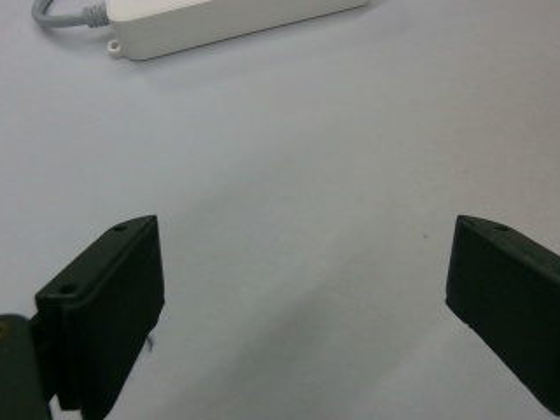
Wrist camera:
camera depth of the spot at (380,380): 13.9 centimetres
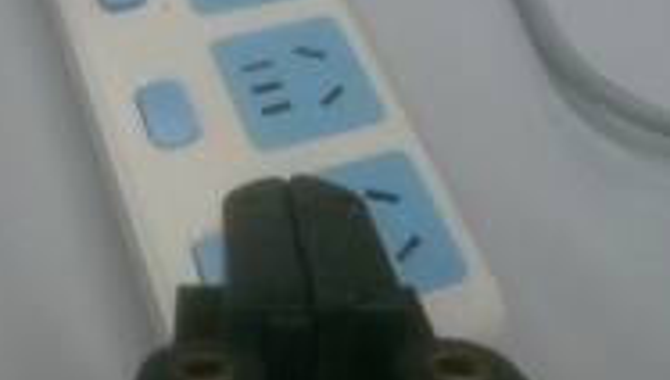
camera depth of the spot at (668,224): 23.2 centimetres
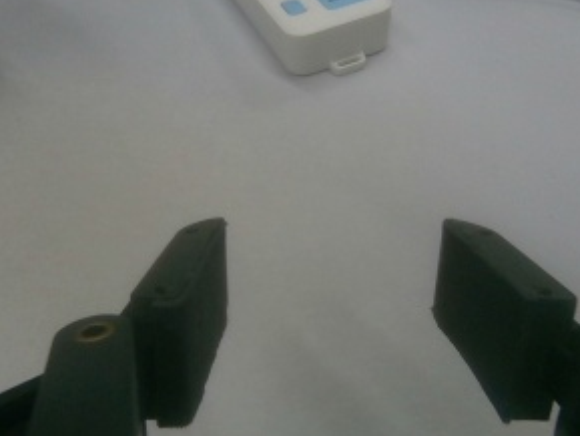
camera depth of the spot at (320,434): 15.2 centimetres
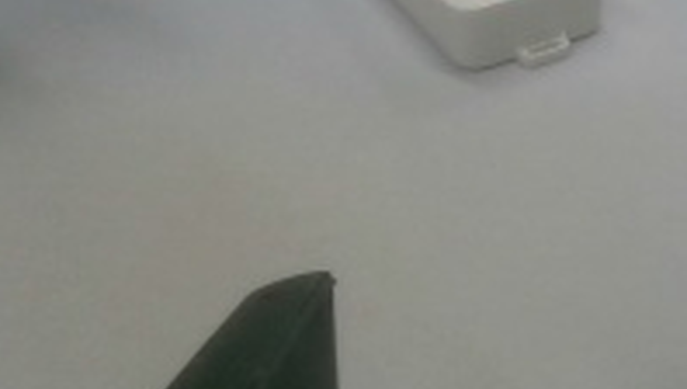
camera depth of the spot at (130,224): 28.6 centimetres
